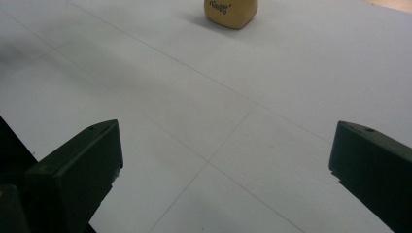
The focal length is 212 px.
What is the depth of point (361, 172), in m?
0.08
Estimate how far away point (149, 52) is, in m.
0.31
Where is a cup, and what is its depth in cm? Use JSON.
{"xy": [231, 12], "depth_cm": 30.5}
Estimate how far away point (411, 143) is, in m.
0.21
